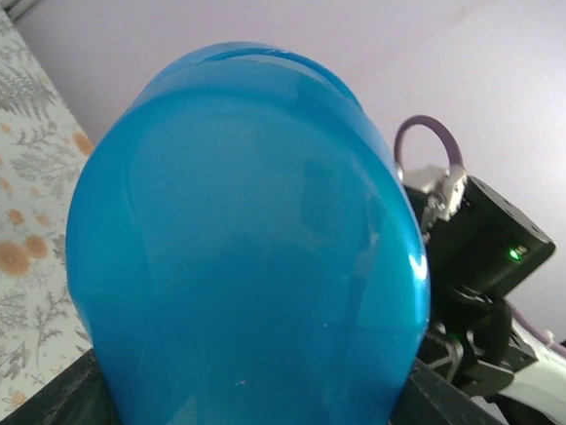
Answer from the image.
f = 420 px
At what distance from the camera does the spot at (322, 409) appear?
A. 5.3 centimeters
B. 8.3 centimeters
B
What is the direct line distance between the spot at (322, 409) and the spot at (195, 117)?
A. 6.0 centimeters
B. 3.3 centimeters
A
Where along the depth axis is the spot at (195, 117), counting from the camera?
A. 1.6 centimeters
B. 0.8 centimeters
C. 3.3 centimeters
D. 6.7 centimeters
D
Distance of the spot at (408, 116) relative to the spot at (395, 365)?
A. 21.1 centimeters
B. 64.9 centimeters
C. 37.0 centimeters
B
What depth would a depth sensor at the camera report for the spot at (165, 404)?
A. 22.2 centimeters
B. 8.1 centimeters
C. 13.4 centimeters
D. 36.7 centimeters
B
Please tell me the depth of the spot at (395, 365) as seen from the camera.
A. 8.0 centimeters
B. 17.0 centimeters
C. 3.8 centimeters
A
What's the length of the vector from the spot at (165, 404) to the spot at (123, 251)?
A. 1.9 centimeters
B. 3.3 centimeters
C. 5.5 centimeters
B
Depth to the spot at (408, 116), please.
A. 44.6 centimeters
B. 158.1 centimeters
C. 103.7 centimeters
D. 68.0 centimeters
D
